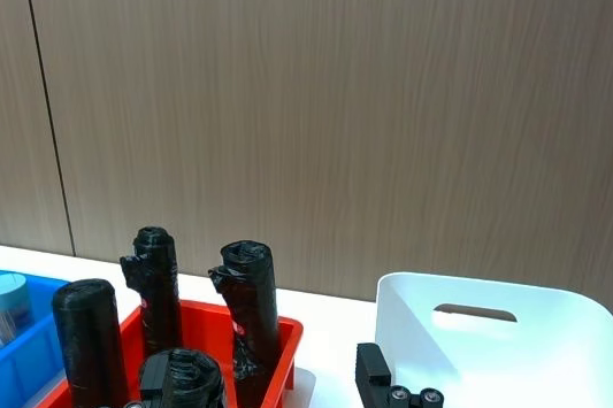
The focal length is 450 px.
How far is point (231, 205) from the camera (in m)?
0.642
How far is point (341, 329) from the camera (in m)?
0.570
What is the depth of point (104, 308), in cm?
33.2
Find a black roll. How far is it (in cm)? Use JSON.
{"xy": [85, 309], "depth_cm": 32.4}
